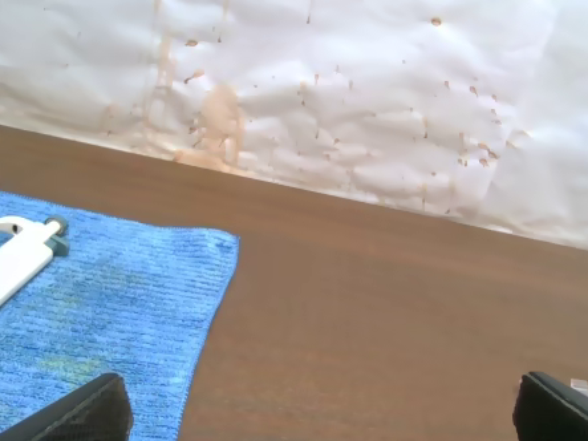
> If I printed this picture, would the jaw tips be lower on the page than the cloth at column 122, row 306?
Yes.
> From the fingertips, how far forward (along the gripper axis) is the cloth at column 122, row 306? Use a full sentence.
To be level with the cloth at column 122, row 306, the gripper must still advance 196 mm.
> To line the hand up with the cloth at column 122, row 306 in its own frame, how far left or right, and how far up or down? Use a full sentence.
In the end effector's frame, pointing the fingers straight at the cloth at column 122, row 306 calls for a shift of 161 mm left and 121 mm down.
